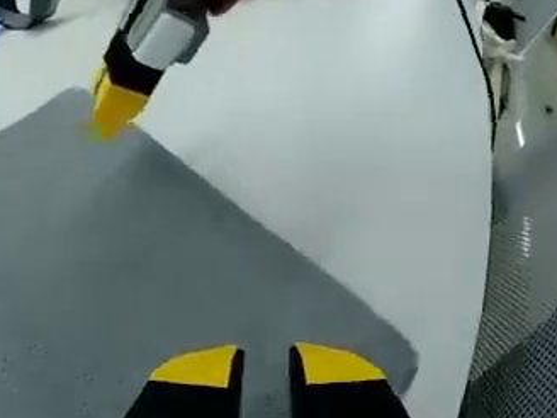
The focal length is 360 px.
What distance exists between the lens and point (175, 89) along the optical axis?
0.317 m

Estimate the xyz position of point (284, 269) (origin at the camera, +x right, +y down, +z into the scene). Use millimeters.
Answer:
(3, 34, 198)

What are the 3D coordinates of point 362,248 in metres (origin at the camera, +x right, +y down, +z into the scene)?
(0.051, 0.025, 0.215)

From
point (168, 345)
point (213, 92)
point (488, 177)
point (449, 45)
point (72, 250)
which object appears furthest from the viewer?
point (449, 45)

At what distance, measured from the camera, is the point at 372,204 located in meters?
0.241

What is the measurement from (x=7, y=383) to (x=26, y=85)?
32.5 cm

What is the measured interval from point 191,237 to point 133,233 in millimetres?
35

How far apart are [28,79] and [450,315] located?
46.4 centimetres

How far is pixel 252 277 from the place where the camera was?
19.2 centimetres

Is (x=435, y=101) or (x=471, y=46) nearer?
(x=435, y=101)

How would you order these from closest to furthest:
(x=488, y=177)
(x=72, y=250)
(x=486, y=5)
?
(x=72, y=250) → (x=488, y=177) → (x=486, y=5)

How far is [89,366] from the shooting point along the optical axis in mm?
145

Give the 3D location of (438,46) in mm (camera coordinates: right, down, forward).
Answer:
(253, -250, 482)

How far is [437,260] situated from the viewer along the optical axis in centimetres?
21.3

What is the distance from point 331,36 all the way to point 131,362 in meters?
0.449

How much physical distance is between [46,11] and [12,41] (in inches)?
2.97

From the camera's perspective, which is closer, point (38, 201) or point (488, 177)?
point (38, 201)

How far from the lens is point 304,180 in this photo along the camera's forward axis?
25.0 cm

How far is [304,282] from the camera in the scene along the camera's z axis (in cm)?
19.4

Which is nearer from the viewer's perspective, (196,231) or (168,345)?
(168,345)

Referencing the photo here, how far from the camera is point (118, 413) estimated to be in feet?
0.436

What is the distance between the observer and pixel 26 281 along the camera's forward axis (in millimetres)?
168

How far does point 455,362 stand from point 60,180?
279 mm
